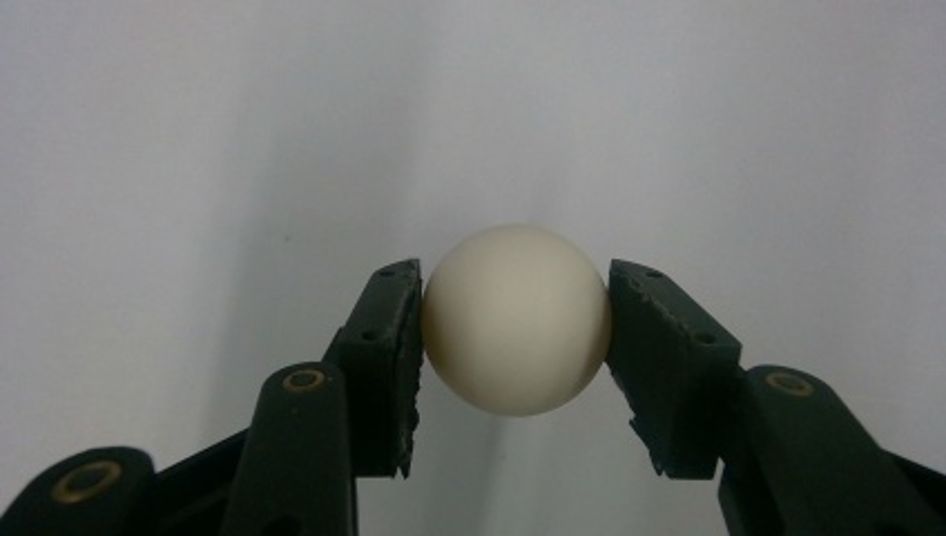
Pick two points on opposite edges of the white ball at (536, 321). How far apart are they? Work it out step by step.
Actual span ≈ 3.3 cm
Edges: (425, 321), (610, 321)
Span in pixels = 610 − 425 = 185 px
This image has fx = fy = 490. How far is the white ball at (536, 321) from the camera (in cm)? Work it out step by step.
Distance from the camera = focal length × actual span ÷ span in pixels = 490 × 3.3 ÷ 185 = 8.7 cm
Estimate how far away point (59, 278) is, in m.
0.180
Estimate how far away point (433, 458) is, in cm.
16.5
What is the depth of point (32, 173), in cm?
18.3
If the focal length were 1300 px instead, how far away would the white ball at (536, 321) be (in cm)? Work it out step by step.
Distance from the camera = focal length × actual span ÷ span in pixels = 1300 × 3.3 ÷ 185 = 23.2 cm
